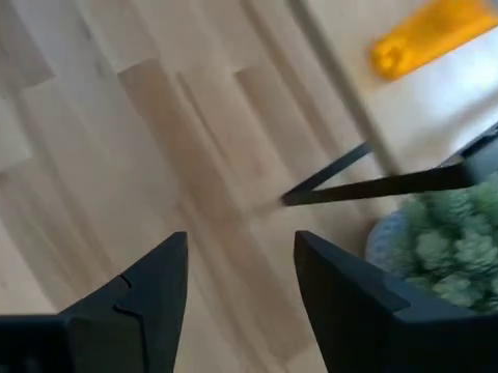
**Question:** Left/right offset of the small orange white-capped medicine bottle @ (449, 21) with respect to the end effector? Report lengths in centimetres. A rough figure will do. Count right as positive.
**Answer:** 12

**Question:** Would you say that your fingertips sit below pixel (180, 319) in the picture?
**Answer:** no

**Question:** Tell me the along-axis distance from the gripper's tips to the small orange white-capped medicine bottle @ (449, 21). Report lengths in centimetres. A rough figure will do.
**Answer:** 11

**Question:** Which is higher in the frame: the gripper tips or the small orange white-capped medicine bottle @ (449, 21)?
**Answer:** the small orange white-capped medicine bottle @ (449, 21)

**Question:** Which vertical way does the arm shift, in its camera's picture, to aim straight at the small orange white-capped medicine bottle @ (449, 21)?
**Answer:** up

